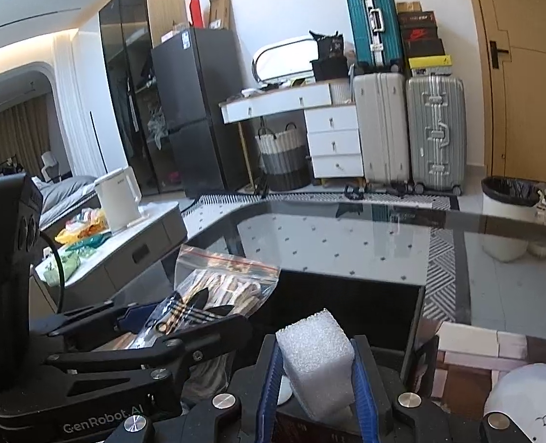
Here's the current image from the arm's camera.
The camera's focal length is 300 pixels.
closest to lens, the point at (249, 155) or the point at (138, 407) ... point at (138, 407)
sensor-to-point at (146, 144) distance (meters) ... 2.71
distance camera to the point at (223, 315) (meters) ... 0.17
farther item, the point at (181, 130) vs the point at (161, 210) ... point at (181, 130)
